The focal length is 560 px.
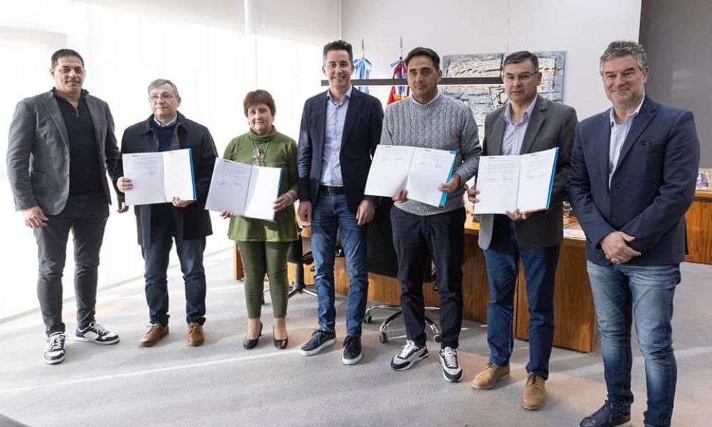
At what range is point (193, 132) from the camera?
3.10 meters

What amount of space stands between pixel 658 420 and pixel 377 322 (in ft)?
6.11

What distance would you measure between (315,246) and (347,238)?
0.67 feet

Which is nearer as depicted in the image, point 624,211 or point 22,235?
point 624,211

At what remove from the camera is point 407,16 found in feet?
23.3

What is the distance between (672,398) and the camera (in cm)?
203

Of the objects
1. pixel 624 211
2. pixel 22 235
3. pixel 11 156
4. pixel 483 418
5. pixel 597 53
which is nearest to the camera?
pixel 624 211

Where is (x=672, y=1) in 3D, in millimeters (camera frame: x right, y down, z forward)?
(3242, -2170, 5758)

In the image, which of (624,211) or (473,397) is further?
(473,397)

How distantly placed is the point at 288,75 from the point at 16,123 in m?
4.10

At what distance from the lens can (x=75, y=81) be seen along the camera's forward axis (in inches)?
117

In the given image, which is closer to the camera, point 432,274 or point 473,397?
point 473,397

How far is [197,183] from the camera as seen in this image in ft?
10.2

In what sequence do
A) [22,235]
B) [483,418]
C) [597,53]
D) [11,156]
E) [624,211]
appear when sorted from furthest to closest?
[597,53]
[22,235]
[11,156]
[483,418]
[624,211]

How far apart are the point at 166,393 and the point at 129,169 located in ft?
3.86

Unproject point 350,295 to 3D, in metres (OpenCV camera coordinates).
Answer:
(-0.03, 0.44, 3.03)

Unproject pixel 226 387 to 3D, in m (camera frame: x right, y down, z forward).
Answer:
(-0.63, 0.85, 2.73)

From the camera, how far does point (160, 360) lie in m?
3.05

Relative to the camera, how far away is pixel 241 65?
5914mm

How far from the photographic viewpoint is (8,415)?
246 cm

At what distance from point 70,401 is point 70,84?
159 centimetres

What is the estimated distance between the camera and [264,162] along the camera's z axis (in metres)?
2.96

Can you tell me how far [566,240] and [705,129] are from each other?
12.2ft
